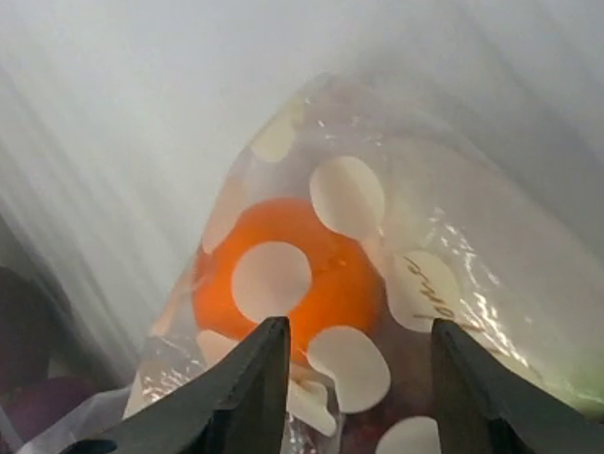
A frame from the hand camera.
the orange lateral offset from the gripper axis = 5 millimetres to the left.
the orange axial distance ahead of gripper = 39 millimetres.
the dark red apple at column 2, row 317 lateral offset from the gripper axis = 213 millimetres to the left.
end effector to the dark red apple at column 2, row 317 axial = 125 millimetres.
